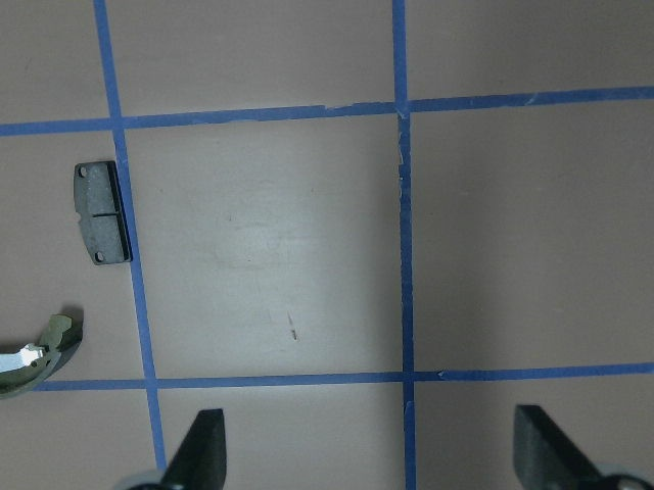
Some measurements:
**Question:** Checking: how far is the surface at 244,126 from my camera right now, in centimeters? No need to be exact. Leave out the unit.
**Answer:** 40

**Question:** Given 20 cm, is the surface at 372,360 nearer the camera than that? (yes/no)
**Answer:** no

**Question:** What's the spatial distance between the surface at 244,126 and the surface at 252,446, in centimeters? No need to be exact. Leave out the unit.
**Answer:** 30

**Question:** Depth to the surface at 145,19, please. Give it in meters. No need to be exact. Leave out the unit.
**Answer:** 0.38

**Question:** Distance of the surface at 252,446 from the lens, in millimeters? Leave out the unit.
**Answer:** 458

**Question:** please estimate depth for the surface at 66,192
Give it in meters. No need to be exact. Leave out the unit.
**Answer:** 0.42

